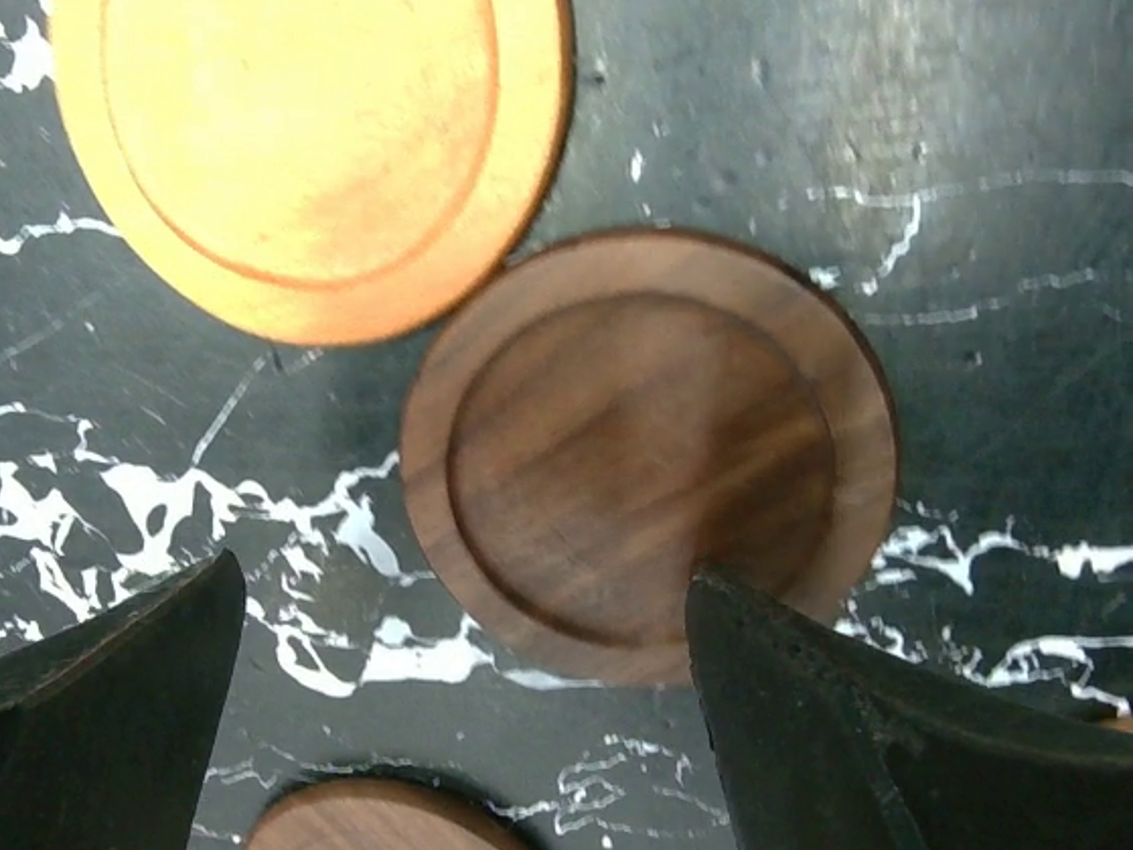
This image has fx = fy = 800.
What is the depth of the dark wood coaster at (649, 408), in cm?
14.2
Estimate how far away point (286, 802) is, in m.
0.200
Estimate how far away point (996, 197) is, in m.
0.122
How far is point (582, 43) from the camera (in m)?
0.125
